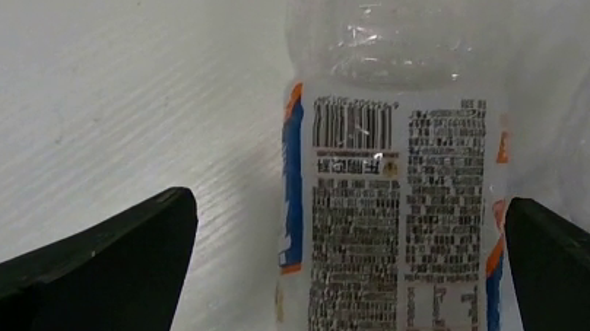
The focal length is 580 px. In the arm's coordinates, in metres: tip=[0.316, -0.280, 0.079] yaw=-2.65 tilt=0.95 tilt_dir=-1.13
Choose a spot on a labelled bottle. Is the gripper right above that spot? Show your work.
Labelled bottle: pixel (395, 226)
Spot straight below the gripper: (347, 209)
Error right in the picture ≈ 0.012 m
Error up in the picture ≈ -0.004 m
Picture right, in the arm's axes = (cos(yaw), sin(yaw)) = (cos(-2.65), sin(-2.65)) = (-0.882, -0.472)
Picture up, in the arm's axes = (-sin(yaw), cos(yaw)) = (0.472, -0.882)
Move = error right × picture right + error up × picture up = 0.012 × (-0.882, -0.472) + (-0.004) × (0.472, -0.882) = (-0.012, -0.002) m
Goal = tip + move = (0.316, -0.280) + (-0.012, -0.002) = (0.304, -0.282) m
Distance to move = √((-0.012)² + (-0.002)²) = 0.012 m
Lined up (within 0.02 m)? 0.012 < 0.02, so yes
